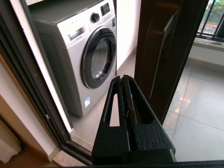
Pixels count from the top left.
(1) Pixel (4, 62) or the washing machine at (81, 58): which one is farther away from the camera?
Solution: the washing machine at (81, 58)
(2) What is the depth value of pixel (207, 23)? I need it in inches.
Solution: 62.5 inches
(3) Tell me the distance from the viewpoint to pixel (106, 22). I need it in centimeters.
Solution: 111.7 centimeters
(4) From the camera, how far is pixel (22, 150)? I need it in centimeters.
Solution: 111.7 centimeters
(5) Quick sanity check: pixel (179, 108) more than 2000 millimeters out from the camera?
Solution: nope
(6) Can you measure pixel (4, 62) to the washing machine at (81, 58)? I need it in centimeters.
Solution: 43.8 centimeters
